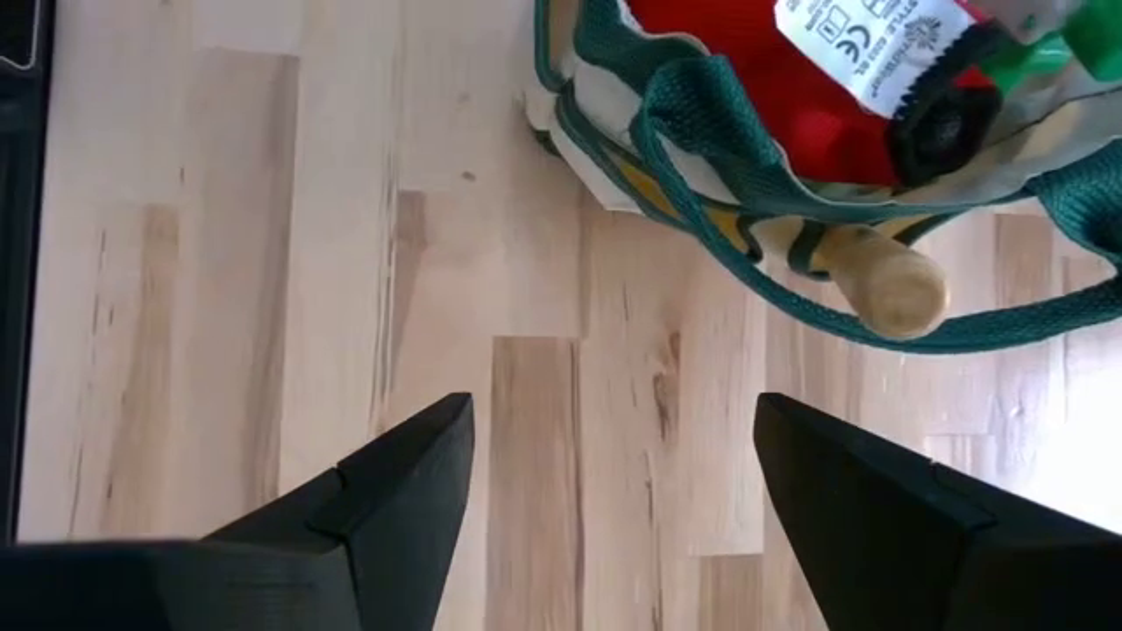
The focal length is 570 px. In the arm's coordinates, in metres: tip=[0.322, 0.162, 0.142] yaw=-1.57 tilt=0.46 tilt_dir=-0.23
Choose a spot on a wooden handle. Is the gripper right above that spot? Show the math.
Wooden handle: pixel (880, 284)
Where the gripper would land: (557, 385)
Error right in the image ≈ 0.047 m
Error up in the image ≈ 0.025 m
Image right, in the arm's axes = (cos(yaw), sin(yaw)) = (cos(-1.57), sin(-1.57)) = (0.001, -1.000)
Image up, in the arm's axes = (-sin(yaw), cos(yaw)) = (1.000, 0.001)
Move = error right * image right + error up * image up = 0.047 * (0.001, -1.000) + 0.025 * (1.000, 0.001) = (0.025, -0.047) m
Goal = tip + move = (0.322, 0.162) + (0.025, -0.047) = (0.347, 0.115) m
Distance to move = sqrt(0.025^2 + (-0.047)^2) = 0.053 m
Lined up (within 0.02 m)? 0.053 >= 0.02, so no
